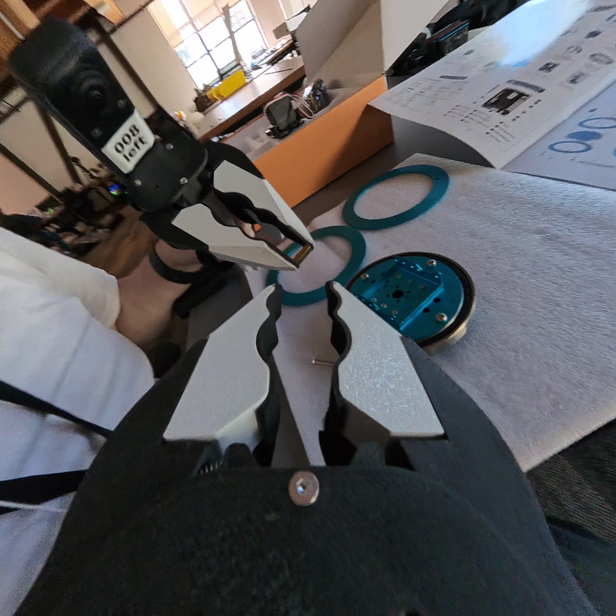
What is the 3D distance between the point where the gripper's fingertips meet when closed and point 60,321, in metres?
0.25

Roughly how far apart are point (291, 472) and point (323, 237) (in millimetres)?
289

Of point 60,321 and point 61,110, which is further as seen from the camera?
point 60,321

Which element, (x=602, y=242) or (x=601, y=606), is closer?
(x=601, y=606)

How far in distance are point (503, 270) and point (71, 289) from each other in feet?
1.42

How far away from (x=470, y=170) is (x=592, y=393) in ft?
0.78

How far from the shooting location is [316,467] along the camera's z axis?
0.05 meters

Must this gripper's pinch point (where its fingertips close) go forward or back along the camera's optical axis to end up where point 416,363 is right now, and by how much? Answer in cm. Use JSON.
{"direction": "back", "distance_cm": 7.0}

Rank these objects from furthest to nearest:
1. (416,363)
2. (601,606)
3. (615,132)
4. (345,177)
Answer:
(345,177), (615,132), (601,606), (416,363)

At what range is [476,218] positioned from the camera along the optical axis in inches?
8.87

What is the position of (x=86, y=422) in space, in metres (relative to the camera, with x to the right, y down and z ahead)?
(-0.190, 0.098, 0.222)

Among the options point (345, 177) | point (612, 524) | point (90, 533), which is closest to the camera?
point (90, 533)

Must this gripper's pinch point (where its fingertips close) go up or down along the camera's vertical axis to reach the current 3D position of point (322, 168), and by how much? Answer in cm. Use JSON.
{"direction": "up", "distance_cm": 19.8}

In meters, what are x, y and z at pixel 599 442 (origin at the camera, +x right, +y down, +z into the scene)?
(0.684, 0.316, 0.606)

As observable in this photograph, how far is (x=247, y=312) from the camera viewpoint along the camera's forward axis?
109 millimetres

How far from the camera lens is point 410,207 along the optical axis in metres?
0.28

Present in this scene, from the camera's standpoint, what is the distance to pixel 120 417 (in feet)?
0.84

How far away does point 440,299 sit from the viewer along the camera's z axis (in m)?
0.17

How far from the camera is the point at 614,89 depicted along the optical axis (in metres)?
0.24

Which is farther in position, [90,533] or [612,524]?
[612,524]

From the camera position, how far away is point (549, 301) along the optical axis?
158mm

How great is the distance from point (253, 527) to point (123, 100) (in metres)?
0.24

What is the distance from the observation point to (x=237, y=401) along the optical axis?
0.07m

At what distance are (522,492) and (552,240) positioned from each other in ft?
0.66

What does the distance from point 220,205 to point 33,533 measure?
0.27 metres

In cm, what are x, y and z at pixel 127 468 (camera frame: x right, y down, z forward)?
(-4.0, 3.5, 5.7)

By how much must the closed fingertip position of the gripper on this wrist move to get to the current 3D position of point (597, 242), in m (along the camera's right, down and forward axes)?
(0.188, -0.029, 0.013)
